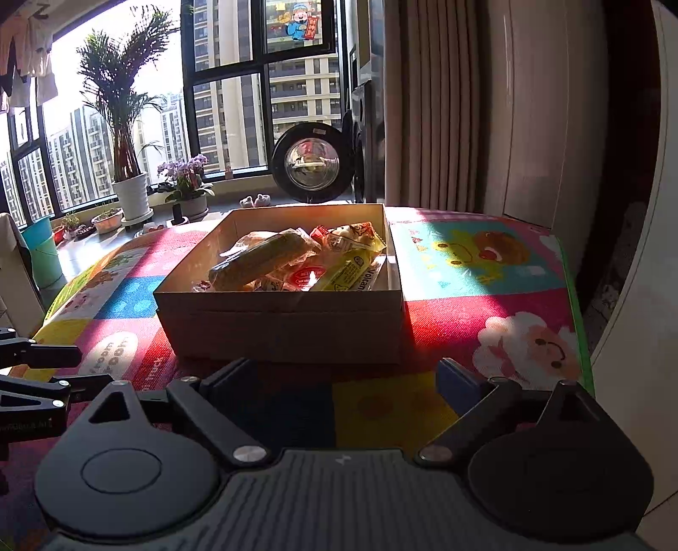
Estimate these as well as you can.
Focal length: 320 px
The spot at pixel x=401, y=361 closer than 400 mm to the lens? (yes/no)
yes
snack packets visible? (yes/no)
yes
